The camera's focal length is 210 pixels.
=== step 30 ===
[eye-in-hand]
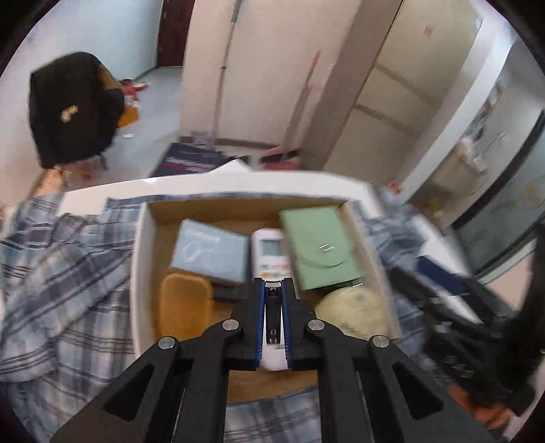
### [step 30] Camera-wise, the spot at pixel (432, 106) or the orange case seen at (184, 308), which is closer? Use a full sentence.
From the camera's viewpoint, the closer of the spot at pixel (432, 106) and the orange case seen at (184, 308) is the orange case seen at (184, 308).

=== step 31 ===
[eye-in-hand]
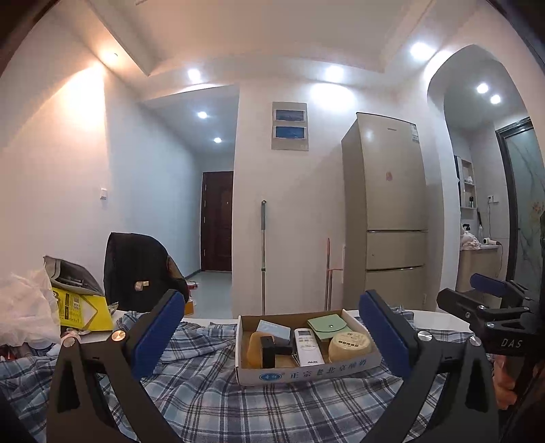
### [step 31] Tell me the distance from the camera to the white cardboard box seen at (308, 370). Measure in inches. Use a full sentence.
The camera sees the white cardboard box seen at (308, 370) at a depth of 9.8 in.

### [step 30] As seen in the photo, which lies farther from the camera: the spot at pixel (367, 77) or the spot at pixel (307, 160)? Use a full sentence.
Between the spot at pixel (307, 160) and the spot at pixel (367, 77), the one that lies farther from the camera is the spot at pixel (307, 160).

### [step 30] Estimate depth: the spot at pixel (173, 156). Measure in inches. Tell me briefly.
The depth of the spot at pixel (173, 156) is 50.3 in.

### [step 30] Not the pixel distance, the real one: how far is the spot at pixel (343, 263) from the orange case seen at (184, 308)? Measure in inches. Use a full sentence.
From the spot at pixel (343, 263) to the orange case seen at (184, 308) it is 6.4 in.

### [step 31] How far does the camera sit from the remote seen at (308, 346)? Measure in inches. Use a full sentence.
Judging by eye, the remote seen at (308, 346) is 13.3 in from the camera.

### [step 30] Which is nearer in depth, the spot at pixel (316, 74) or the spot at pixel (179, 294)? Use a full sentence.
Of the spot at pixel (316, 74) and the spot at pixel (179, 294), the shallower in depth is the spot at pixel (179, 294).

